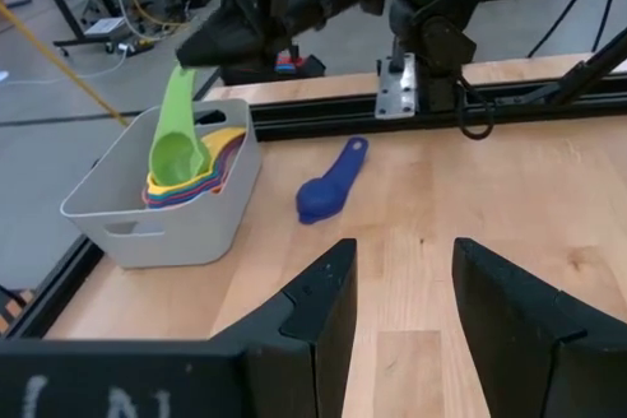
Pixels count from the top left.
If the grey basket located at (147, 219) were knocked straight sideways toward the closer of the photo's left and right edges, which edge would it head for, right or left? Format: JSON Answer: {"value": "left"}
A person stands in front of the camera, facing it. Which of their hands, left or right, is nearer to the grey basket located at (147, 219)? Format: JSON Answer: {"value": "right"}
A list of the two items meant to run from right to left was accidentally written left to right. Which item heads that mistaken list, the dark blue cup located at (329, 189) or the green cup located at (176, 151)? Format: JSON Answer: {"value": "the green cup"}
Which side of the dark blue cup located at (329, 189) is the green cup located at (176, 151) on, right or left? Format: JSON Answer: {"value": "left"}
